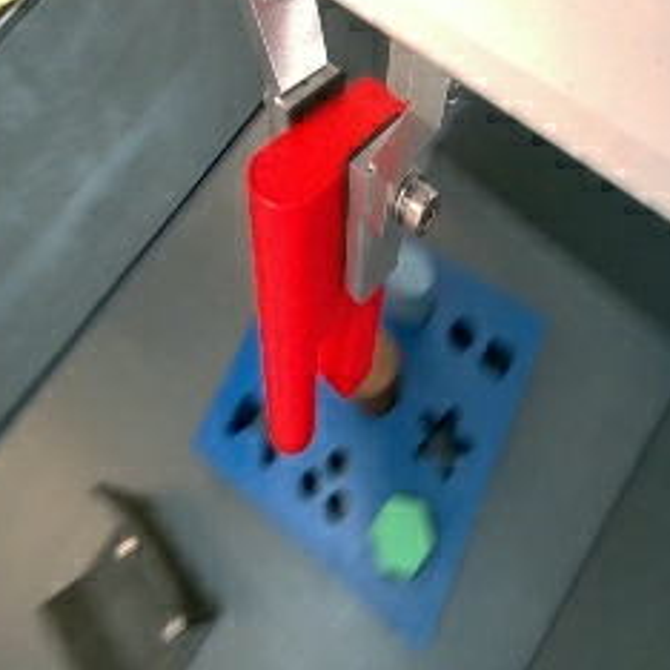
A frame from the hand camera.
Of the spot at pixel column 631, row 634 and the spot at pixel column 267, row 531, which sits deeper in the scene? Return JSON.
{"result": "spot at pixel column 267, row 531"}

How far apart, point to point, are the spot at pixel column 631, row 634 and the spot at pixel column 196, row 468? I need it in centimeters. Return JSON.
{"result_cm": 37.3}

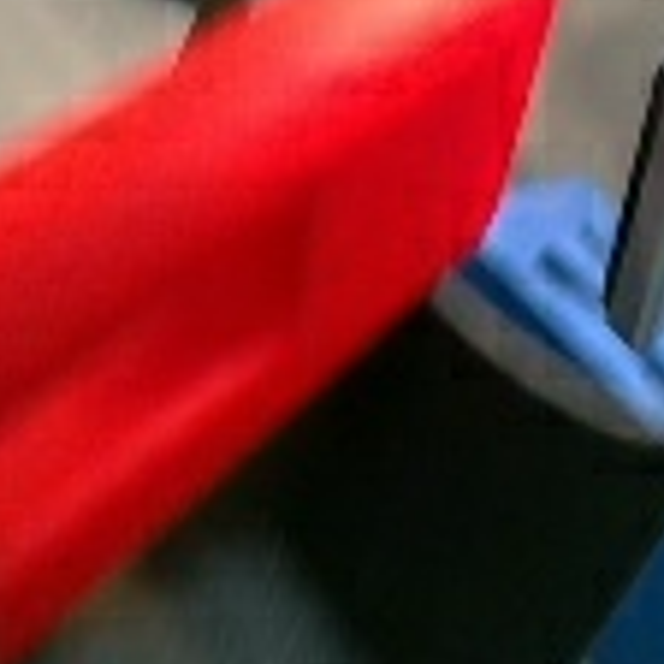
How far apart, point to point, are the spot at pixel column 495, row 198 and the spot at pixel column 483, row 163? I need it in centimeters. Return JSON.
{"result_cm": 1.3}

